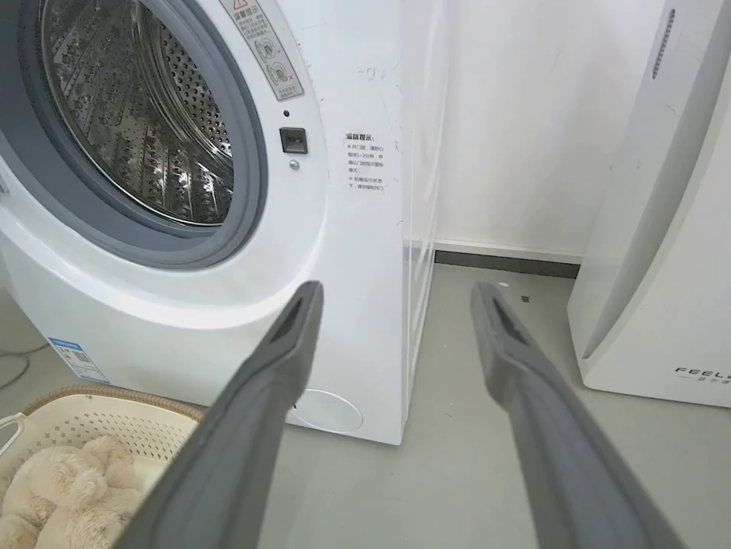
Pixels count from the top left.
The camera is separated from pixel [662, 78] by 42.9 cm.
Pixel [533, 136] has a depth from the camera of 71.2 cm.
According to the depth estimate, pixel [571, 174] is 73.3 cm from the camera.
